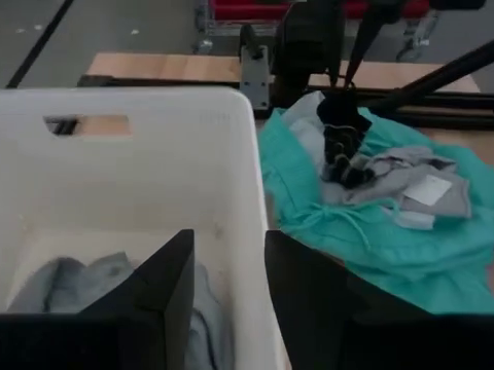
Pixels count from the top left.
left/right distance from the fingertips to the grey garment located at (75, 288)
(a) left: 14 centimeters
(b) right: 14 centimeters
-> a
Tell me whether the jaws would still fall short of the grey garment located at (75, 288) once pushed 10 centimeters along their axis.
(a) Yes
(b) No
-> a
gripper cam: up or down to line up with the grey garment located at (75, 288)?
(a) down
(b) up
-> a
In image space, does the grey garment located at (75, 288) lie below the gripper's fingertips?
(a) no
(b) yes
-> b
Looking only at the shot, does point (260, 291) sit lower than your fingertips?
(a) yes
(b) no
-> a
